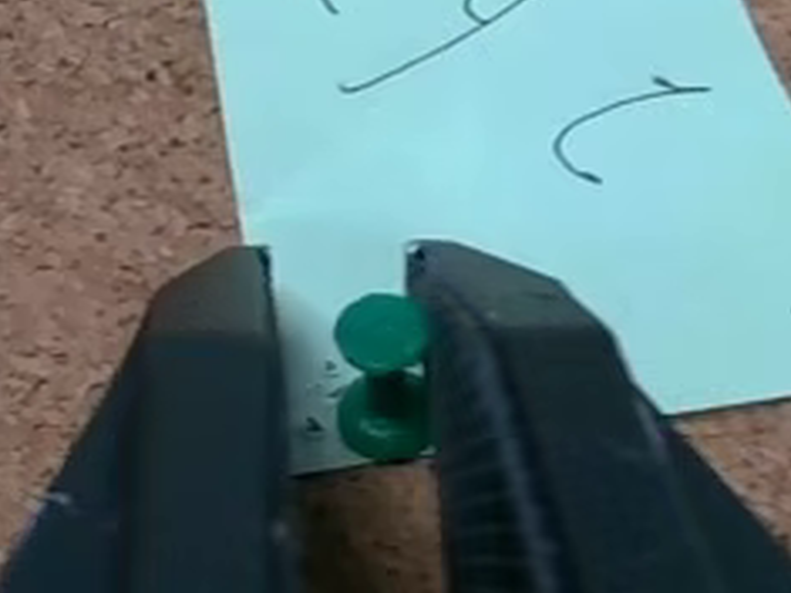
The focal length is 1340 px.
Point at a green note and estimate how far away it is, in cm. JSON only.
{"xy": [530, 106], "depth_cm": 12.2}
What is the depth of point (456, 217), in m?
0.115
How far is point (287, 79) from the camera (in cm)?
12.7
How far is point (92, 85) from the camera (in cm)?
12.9
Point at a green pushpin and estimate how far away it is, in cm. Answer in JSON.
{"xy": [378, 368], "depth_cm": 9.7}
